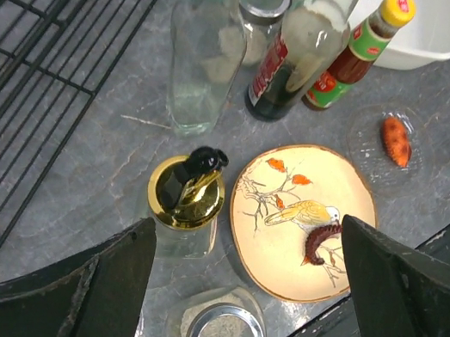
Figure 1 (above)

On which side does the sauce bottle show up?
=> right
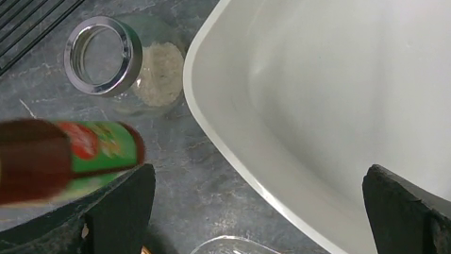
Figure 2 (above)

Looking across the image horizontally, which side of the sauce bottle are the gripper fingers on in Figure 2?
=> right
